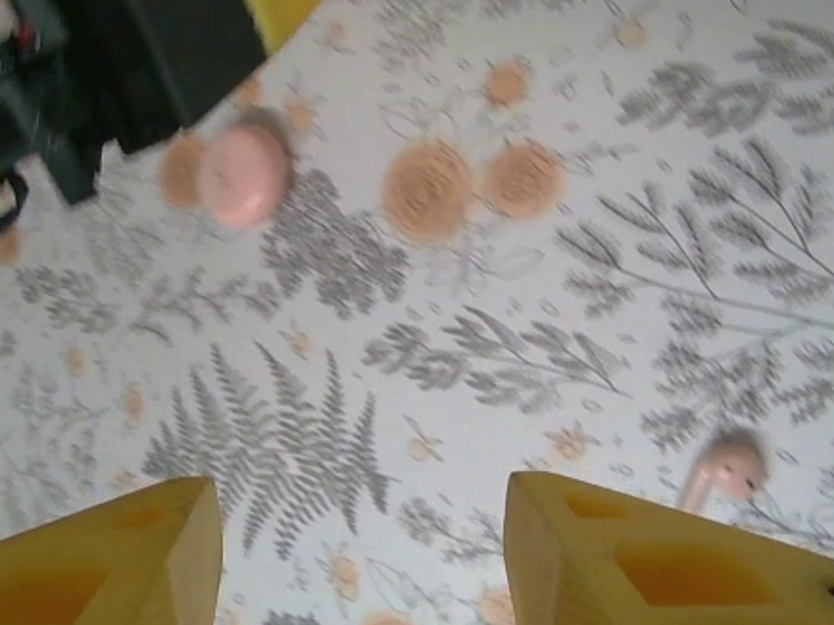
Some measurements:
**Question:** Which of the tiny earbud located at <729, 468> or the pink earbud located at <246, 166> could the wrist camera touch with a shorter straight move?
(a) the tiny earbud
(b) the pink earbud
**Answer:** a

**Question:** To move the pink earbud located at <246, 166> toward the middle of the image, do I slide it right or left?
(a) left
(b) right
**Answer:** b

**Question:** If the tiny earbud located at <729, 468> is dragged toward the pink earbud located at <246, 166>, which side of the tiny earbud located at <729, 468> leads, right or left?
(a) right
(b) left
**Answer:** b

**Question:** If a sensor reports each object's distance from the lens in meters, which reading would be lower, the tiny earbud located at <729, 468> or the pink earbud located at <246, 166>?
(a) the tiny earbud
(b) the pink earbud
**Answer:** a

